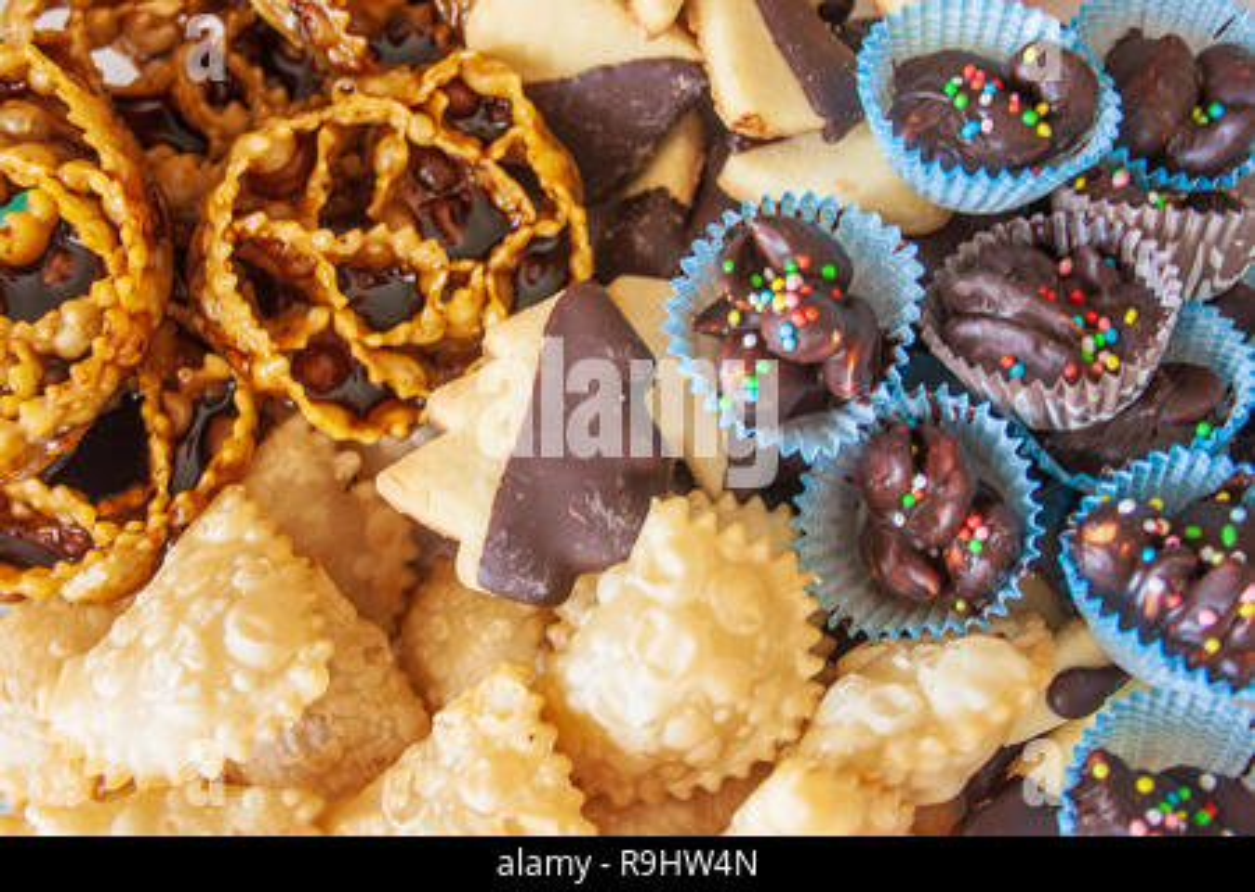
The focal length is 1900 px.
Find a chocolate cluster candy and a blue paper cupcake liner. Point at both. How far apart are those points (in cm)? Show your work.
Chocolate cluster candy: at (1047, 310), depth ≈ 33.3 cm
Blue paper cupcake liner: at (868, 282), depth ≈ 35.4 cm
Offset across the image ≈ 2.9 cm
Depth offset = 35.4 − 33.3 = 2.1 cm
Distance = √(offset across the image² + depth offset²) = √(2.9² + 2.1²) = 3.6 cm
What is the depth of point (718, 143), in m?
0.375
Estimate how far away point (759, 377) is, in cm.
33.0
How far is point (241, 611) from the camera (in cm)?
33.7
